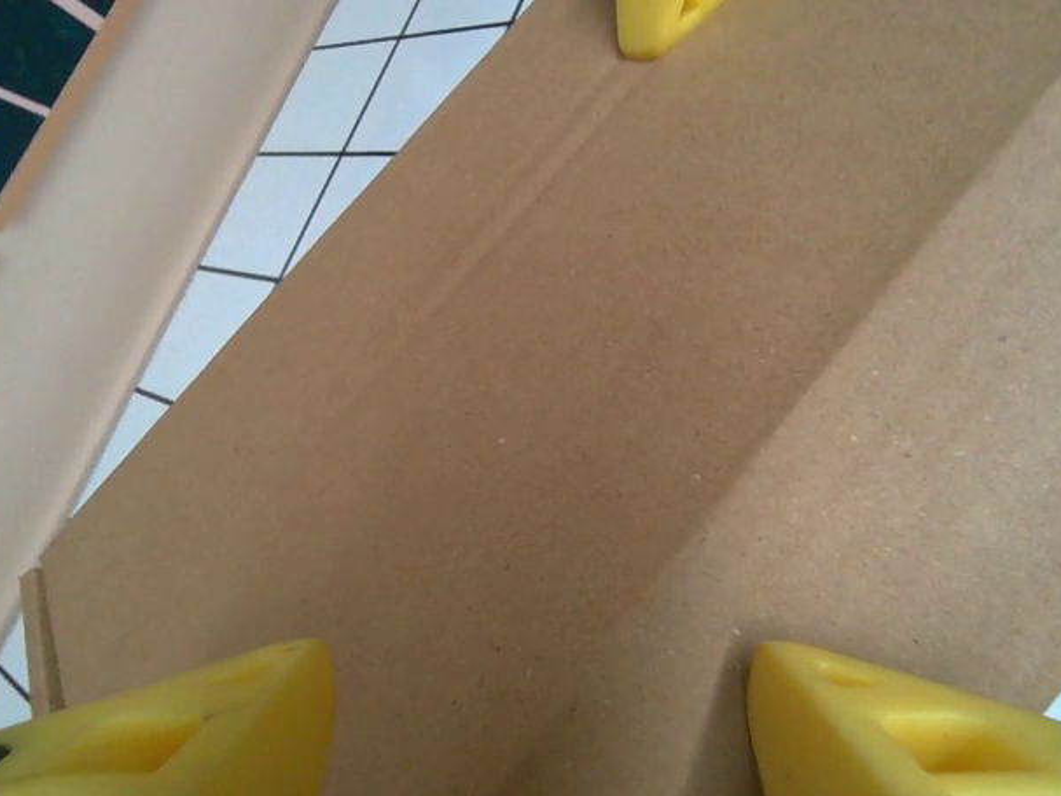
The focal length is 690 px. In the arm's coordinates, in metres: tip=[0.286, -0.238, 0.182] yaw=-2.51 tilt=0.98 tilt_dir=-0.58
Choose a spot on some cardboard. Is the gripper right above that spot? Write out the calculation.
Cardboard: at (687, 359)
Going straight down, the gripper lands at: (583, 683)
Offset right in the picture ~ 0.020 m
Offset up in the picture ~ 0.054 m
Picture right, in the arm's axes = (cos(yaw), sin(yaw)) = (cos(-2.51), sin(-2.51)) = (-0.807, -0.590)
Picture up, in the arm's axes = (-sin(yaw), cos(yaw)) = (0.590, -0.807)
Move = offset right * picture right + offset up * picture up = 0.020 * (-0.807, -0.590) + 0.054 * (0.590, -0.807) = (0.016, -0.055) m
Goal = tip + move = (0.286, -0.238) + (0.016, -0.055) = (0.302, -0.293) m
Distance to move = sqrt(0.016**2 + (-0.055)**2) = 0.057 m
Lined up (within 0.02 m)? 0.057 >= 0.02, so no
